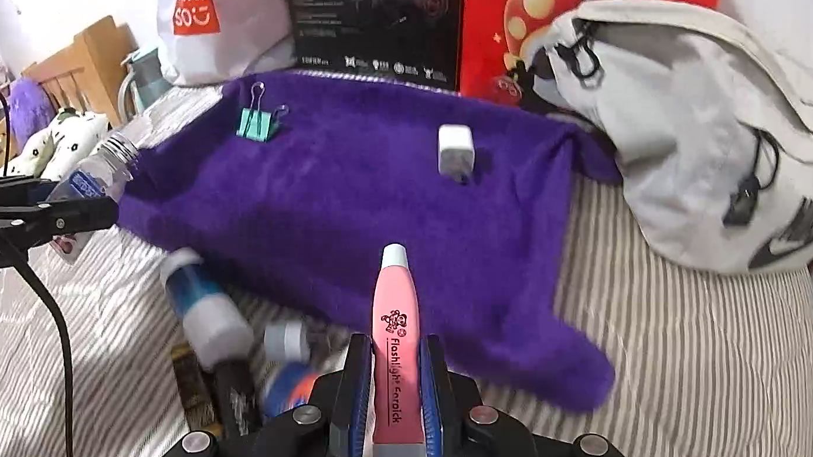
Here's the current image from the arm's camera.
**teleop here, will the white charger seen at column 454, row 139 fit between the pads at 50 mm open? Reply YES or NO.**
YES

**In this image, which is closer: the pink pen or the white charger seen at column 454, row 139?**
the pink pen

